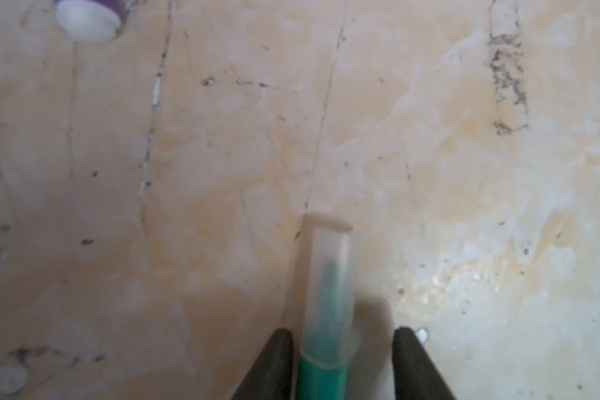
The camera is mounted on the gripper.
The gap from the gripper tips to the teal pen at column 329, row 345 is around 0.4 cm.
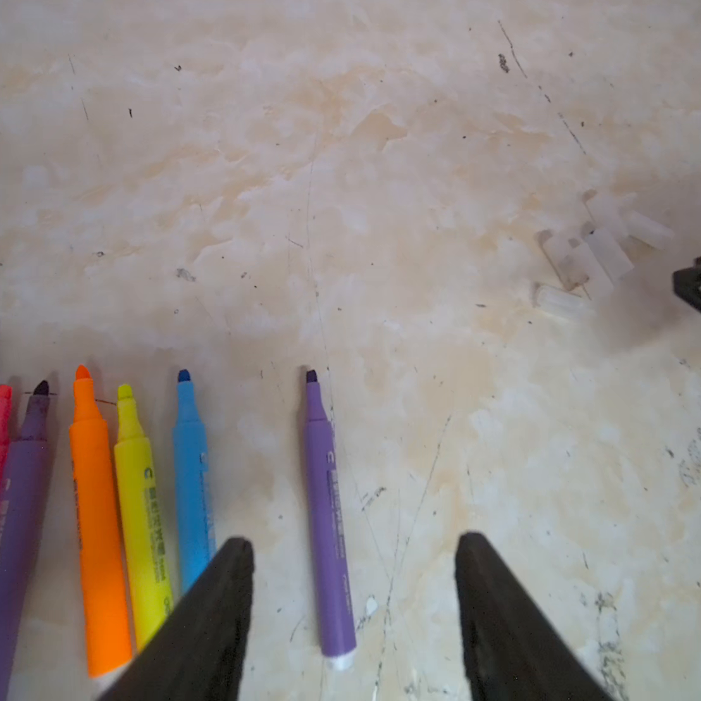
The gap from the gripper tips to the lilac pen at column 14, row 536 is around 16.1 cm.
